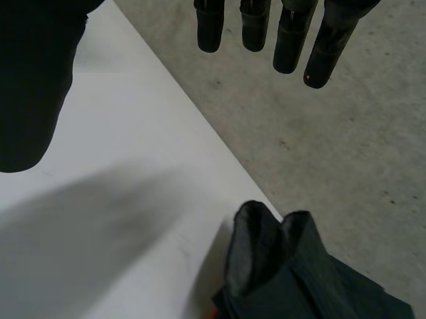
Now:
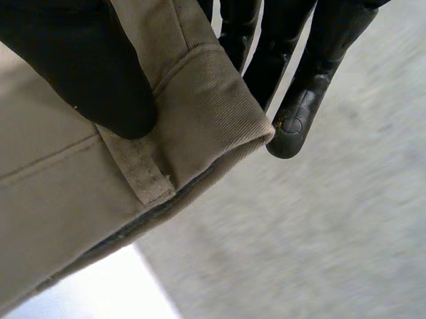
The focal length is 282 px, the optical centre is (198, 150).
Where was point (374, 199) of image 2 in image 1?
out of view
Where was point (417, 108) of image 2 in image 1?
out of view
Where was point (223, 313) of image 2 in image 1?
[302, 177]
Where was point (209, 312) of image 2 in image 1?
[287, 177]
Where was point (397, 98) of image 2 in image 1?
out of view
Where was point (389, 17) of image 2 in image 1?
out of view
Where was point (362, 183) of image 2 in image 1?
out of view
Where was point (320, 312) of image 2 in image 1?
[408, 166]
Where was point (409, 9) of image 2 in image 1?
out of view
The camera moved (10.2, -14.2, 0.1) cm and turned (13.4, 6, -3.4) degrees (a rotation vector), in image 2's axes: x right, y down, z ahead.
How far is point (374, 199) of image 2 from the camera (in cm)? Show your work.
In image 1: out of view, so can't triangulate
Estimated depth ≈ 55.8 cm
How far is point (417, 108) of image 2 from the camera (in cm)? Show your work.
In image 1: out of view, so can't triangulate
Estimated depth ≈ 54.9 cm
